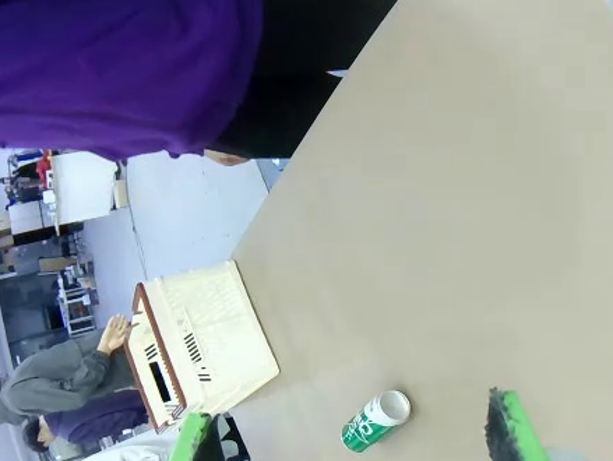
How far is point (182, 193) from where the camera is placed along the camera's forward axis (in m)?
3.569

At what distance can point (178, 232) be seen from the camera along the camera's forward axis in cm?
374.0

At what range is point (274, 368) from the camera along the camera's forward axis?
3.108 feet

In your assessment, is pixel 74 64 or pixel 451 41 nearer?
pixel 451 41

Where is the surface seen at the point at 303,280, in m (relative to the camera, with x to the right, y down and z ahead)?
(-0.005, 0.080, 0.816)

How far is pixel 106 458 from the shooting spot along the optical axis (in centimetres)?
185.0

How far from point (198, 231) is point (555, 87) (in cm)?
312.4

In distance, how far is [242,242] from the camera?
0.989 metres

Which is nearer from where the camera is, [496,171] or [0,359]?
[496,171]

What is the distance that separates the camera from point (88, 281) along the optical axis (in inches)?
267.76

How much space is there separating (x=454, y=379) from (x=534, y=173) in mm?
269

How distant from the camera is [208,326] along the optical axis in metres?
0.936

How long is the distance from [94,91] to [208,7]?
0.202m

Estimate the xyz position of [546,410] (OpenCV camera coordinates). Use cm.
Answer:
(24.7, 18.4, 45.3)

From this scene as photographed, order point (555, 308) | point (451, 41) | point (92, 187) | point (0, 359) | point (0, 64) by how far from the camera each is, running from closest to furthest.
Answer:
1. point (555, 308)
2. point (451, 41)
3. point (0, 64)
4. point (92, 187)
5. point (0, 359)

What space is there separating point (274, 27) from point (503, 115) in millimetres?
474

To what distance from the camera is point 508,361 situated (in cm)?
48.9

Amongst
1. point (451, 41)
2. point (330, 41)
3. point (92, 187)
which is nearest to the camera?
point (451, 41)

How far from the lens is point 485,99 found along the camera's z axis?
46.7 cm

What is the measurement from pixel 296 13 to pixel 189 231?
2.874 m

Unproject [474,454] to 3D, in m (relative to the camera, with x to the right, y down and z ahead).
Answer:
(0.203, 0.275, 0.549)

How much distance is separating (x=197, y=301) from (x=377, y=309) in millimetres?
419

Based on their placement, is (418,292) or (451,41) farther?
(418,292)
